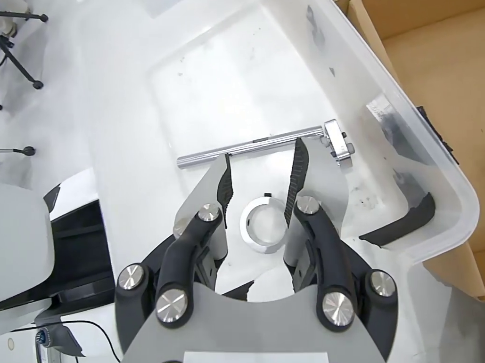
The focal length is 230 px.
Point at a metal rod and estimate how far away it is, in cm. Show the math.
Position in the image: (269, 142)
Endpoints: (177, 163), (323, 130)
Size in the image = sqrt((323 - 177)^2 + (163 - 130)^2) = 150 px
Physical size ≈ 16.3 cm
Depth = focal length * physical size / size in the image = 230 * 16.3 / 150 = 25.0 cm
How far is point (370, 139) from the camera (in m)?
0.208
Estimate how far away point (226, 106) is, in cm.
25.8
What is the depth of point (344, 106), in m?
0.220
